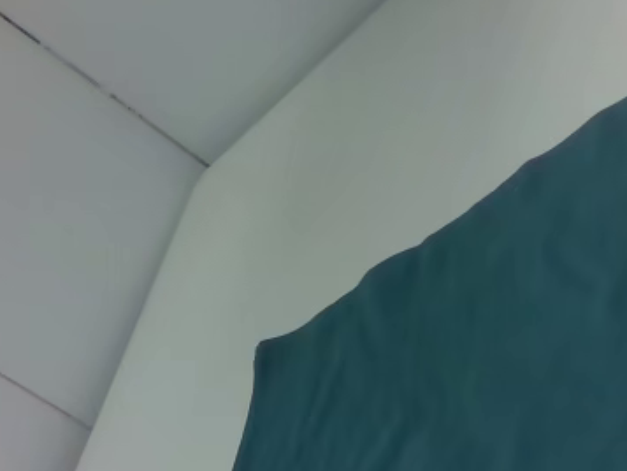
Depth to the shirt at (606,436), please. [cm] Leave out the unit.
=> 43.4
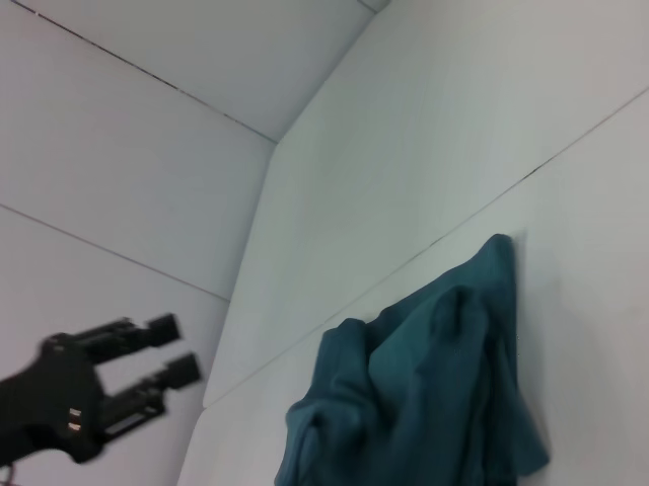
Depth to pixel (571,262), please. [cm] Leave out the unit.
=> 37.1
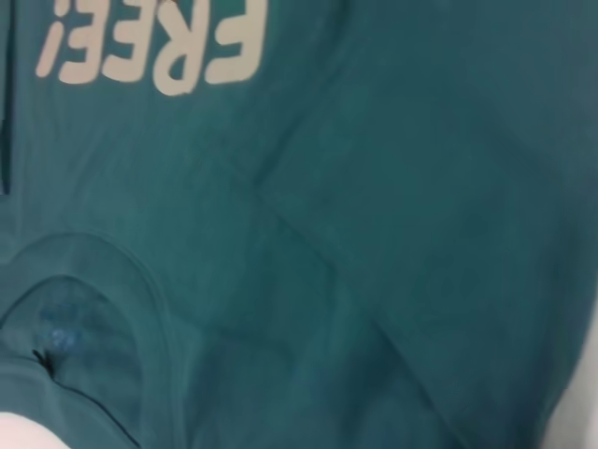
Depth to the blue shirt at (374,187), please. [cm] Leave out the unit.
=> 22.3
